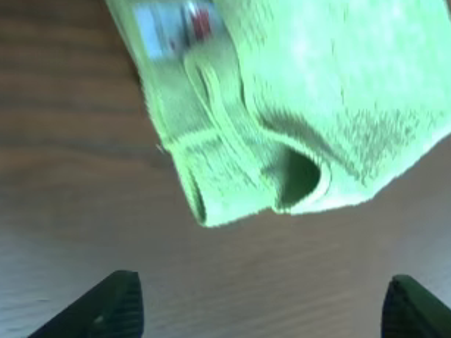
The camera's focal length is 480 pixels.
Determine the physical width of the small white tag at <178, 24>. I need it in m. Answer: 0.020 m.
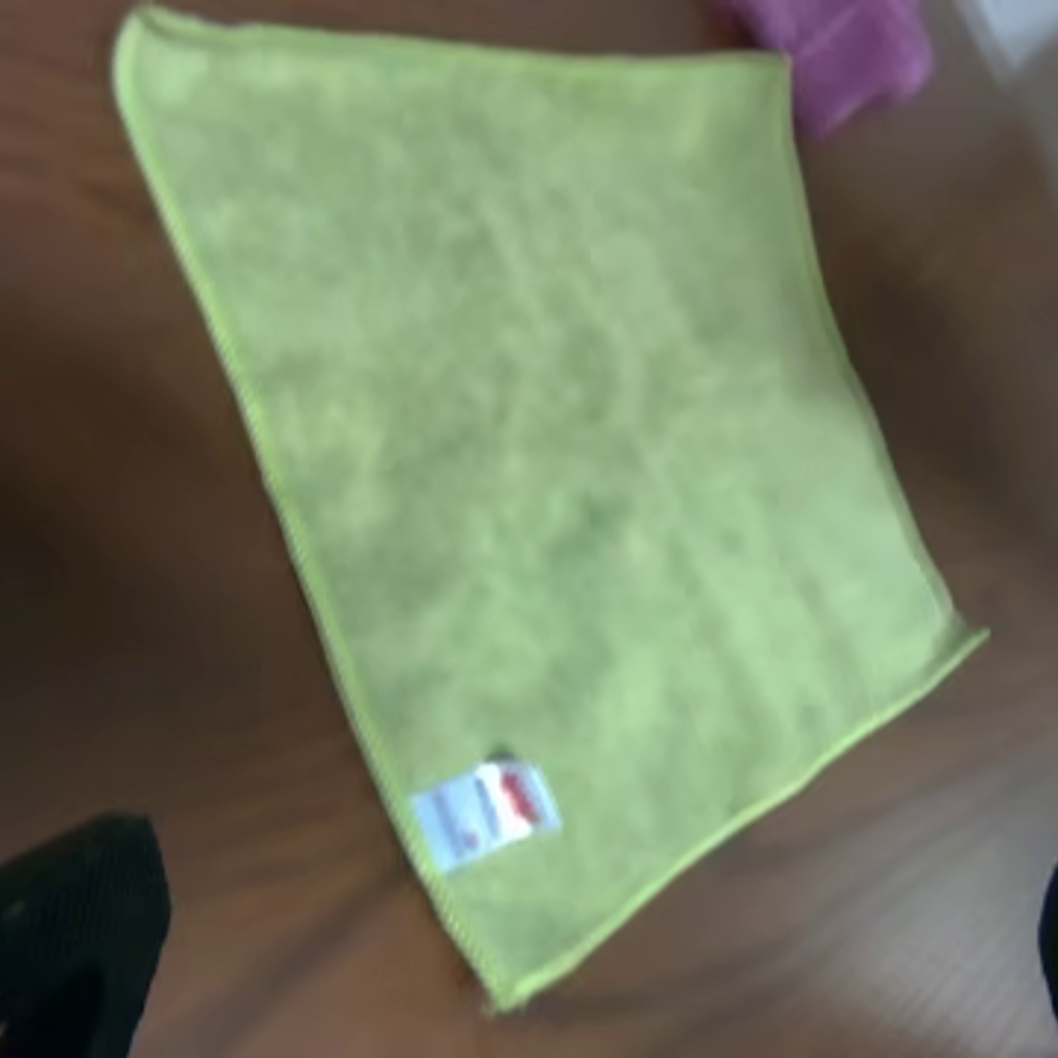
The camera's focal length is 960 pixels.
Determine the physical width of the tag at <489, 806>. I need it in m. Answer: 0.021 m.
